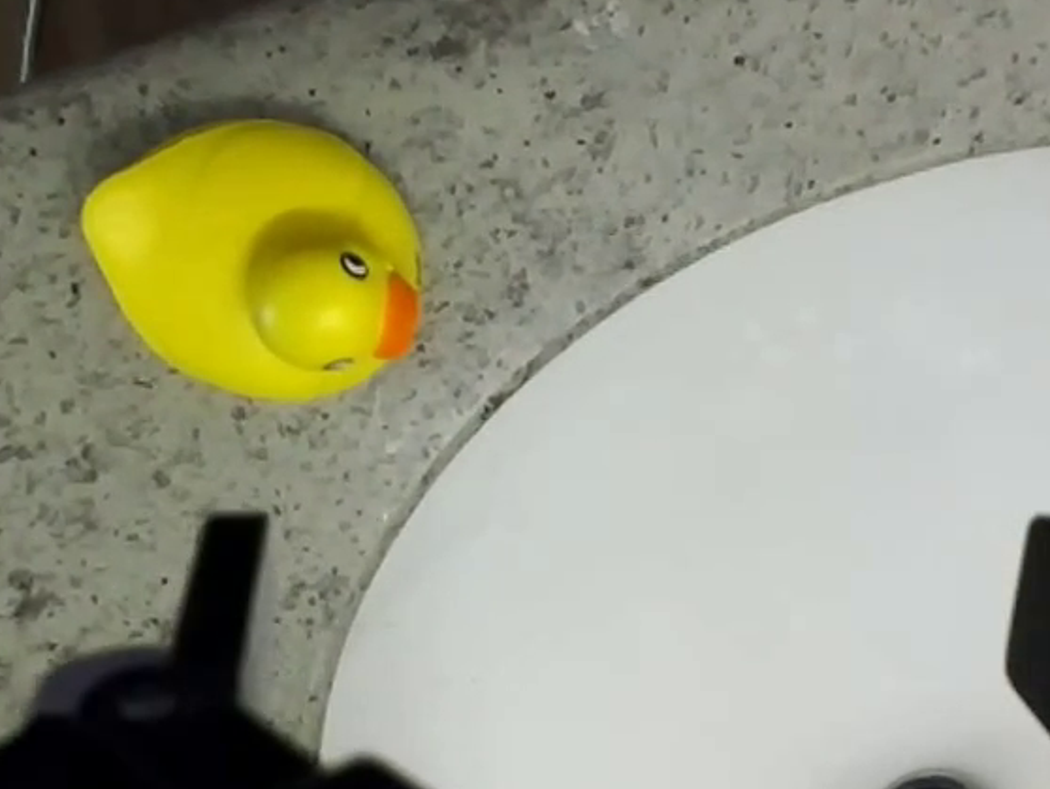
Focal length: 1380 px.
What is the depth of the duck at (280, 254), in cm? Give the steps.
Actual span ≈ 7.8 cm
Edge pixels: (135, 331), (398, 193)
Span in pixels = √((398 - 135)² + (331 - 193)²) = 297 px
Depth = focal length × actual span / span in pixels = 1380 × 7.8 / 297 = 36.2 cm
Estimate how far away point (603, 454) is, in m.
0.41
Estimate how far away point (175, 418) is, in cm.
39.4
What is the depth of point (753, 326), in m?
0.40
